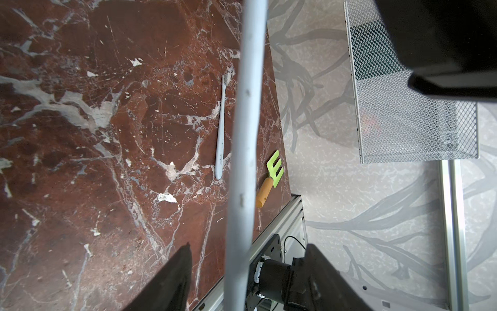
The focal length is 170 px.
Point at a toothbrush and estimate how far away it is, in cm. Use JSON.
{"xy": [226, 77], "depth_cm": 32.6}
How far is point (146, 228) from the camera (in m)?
0.201
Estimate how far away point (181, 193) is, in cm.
24.2
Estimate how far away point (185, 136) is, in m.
0.255
